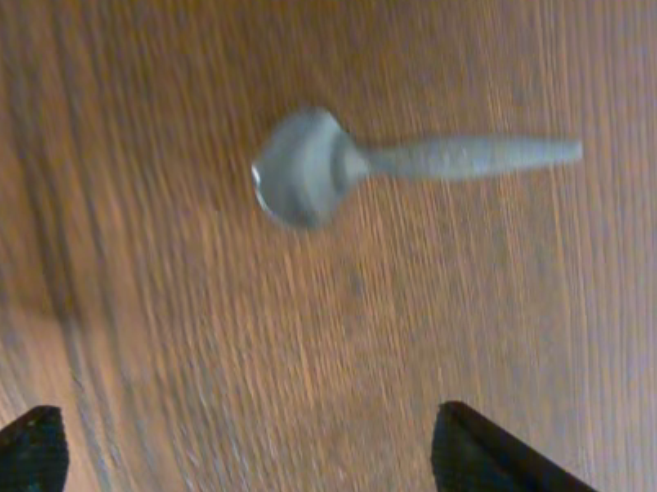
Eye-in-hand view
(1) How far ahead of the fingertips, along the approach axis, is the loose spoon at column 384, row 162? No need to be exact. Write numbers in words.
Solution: Three inches.
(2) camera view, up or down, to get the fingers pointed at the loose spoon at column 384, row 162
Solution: Up.
